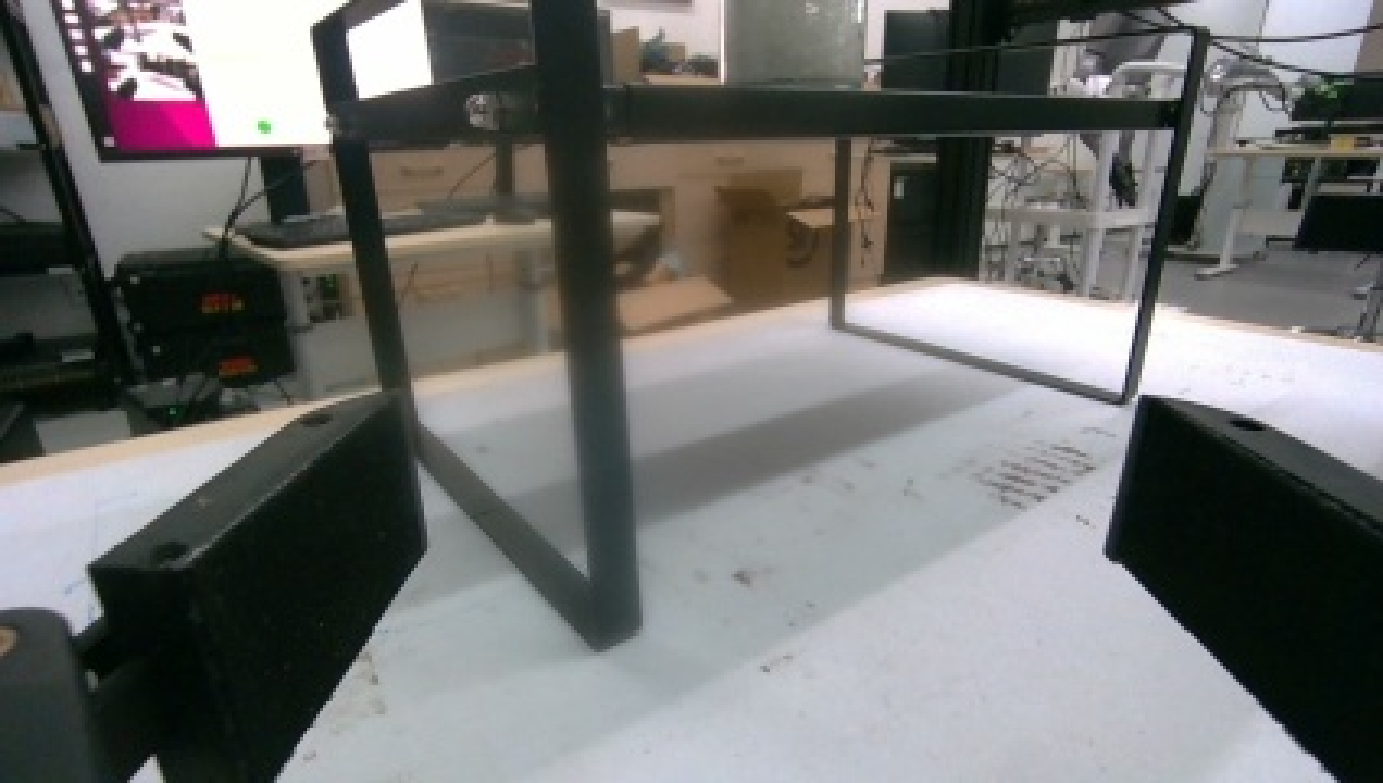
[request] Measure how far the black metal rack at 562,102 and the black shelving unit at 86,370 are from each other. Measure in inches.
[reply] 110.2
